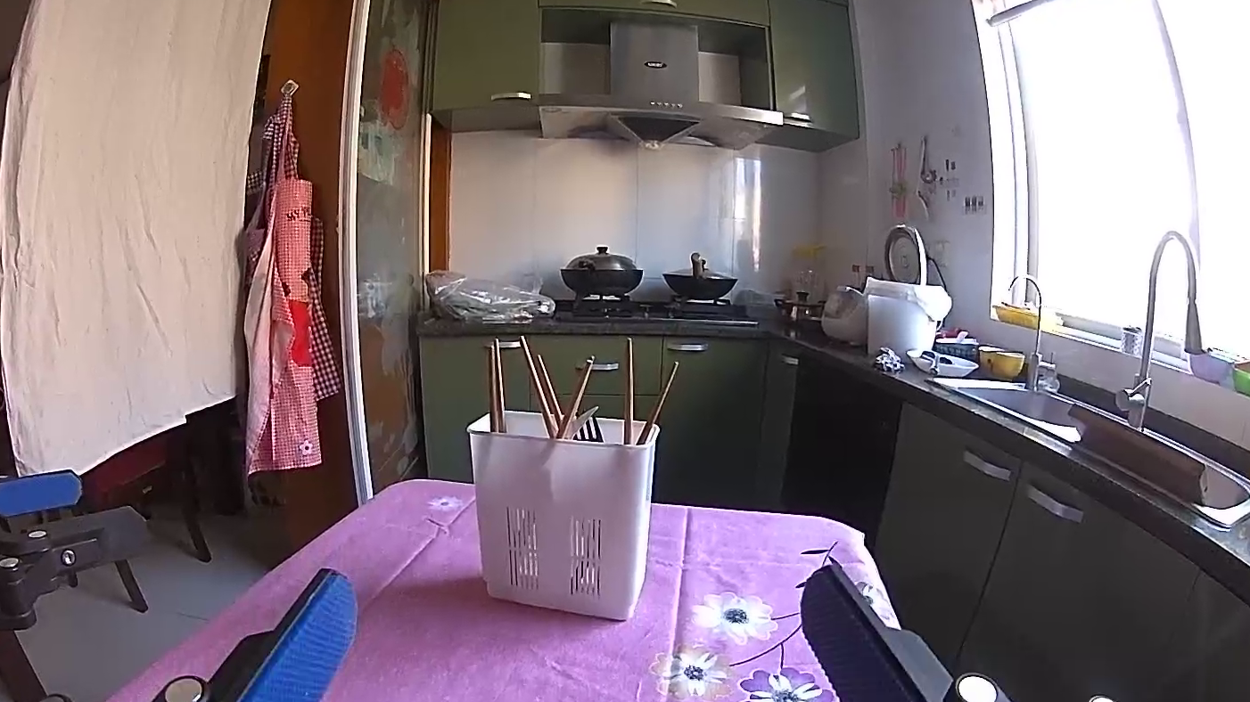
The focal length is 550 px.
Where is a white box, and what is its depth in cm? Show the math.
Location: (564, 510)
Edge pixels: (477, 506), (648, 522)
Size in pixels = √((648 − 477)² + (522 − 506)²) = 172 px
True size ≈ 13.8 cm
Distance = focal length × true size / size in pixels = 550 × 13.8 / 172 = 44.1 cm
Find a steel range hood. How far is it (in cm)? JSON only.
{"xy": [653, 104], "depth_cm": 176.7}
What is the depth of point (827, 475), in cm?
144.8
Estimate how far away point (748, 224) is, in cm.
233.1
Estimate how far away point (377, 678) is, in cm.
35.8
